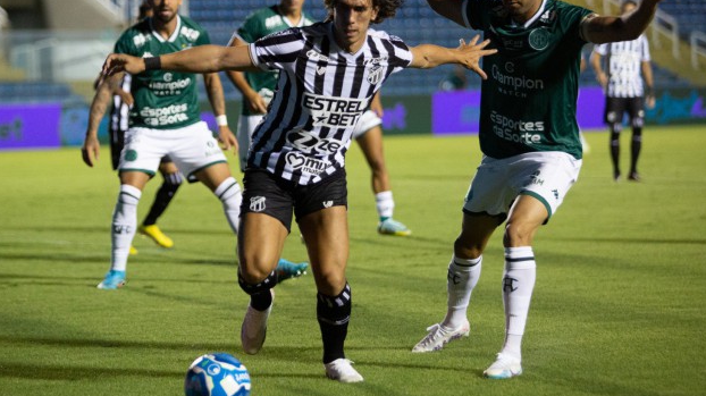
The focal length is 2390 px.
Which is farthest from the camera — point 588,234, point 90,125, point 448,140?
point 448,140

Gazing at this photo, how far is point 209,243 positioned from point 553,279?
232 inches

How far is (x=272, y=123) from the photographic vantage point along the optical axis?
11932mm

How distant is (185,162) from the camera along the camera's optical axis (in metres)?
18.1

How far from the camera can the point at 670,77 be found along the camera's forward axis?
215 ft

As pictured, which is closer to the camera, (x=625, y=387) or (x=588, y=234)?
(x=625, y=387)

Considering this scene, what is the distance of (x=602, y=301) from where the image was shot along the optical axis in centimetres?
1530

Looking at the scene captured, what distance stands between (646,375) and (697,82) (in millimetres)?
55732

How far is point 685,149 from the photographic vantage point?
43.5m

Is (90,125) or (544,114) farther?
(90,125)

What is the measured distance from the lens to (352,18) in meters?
11.2

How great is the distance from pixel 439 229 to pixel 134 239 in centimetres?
301

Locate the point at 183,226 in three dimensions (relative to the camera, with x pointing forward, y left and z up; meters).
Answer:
(25.13, 1.79, -0.30)

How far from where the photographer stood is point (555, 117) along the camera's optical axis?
12316 millimetres

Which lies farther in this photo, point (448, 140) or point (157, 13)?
point (448, 140)

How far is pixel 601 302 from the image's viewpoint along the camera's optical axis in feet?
49.9

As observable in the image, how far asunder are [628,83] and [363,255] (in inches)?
538

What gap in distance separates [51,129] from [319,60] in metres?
40.8

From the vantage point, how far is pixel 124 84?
79.6 ft

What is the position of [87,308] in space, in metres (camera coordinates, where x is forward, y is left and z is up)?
(15.73, 1.75, -0.73)

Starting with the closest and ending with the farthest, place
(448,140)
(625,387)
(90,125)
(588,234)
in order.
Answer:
(625,387) < (90,125) < (588,234) < (448,140)

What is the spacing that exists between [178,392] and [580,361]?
214 cm

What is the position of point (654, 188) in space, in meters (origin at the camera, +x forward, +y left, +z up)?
(29.91, -3.77, 0.11)
